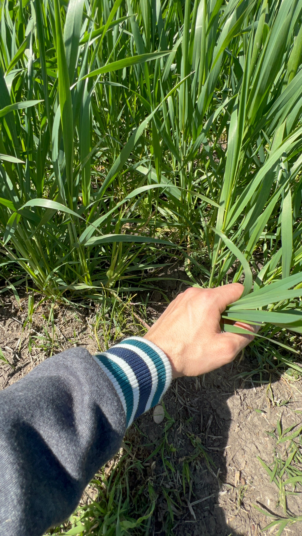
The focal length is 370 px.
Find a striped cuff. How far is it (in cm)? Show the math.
Position in the image: (136, 374)
Endpoints: (125, 338), (147, 409)
Apparent size = sqrt((147 - 125)^2 + (409 - 338)^2) = 74 px
True size: about 8.3 cm
Distance = focal length * true size / apparent size = 370 * 8.3 / 74 = 41.5 cm
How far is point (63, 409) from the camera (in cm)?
34.9
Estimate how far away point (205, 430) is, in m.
0.50
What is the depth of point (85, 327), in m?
0.57
